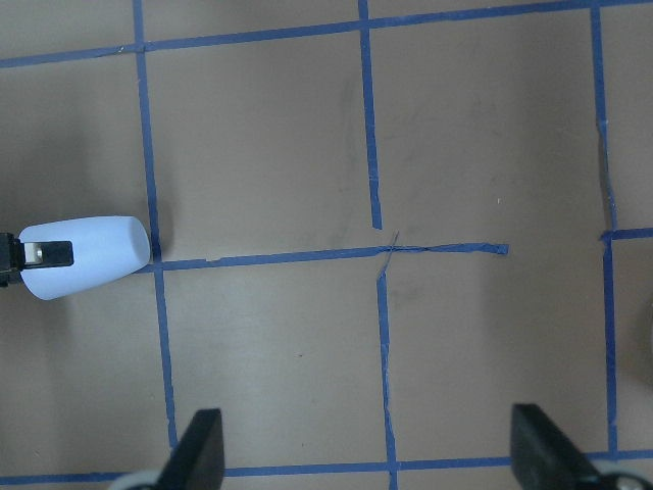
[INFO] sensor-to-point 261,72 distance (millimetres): 509
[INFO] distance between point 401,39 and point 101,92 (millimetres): 330
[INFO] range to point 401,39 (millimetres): 499
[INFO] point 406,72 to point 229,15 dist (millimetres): 199
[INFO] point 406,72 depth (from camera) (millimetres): 501
